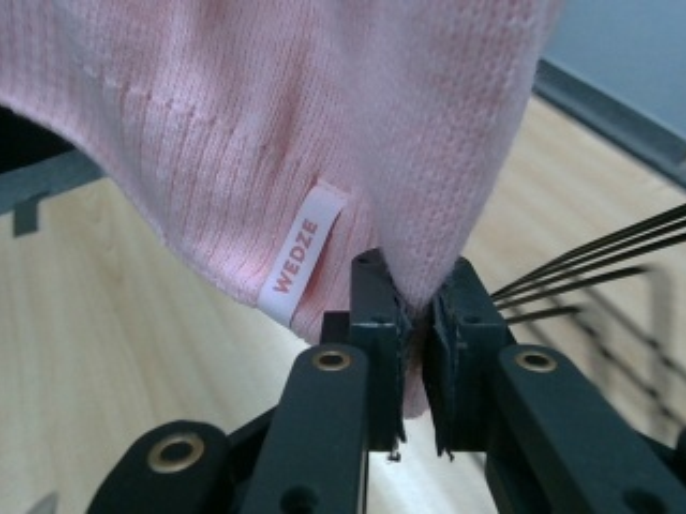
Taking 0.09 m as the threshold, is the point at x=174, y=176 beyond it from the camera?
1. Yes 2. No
1
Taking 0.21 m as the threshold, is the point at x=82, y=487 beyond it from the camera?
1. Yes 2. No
1
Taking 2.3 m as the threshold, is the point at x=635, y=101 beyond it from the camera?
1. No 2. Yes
1
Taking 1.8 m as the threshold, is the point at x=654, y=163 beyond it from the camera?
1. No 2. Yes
1
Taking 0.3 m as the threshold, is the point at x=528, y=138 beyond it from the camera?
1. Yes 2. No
1
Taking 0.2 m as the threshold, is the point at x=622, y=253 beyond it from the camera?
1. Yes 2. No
1
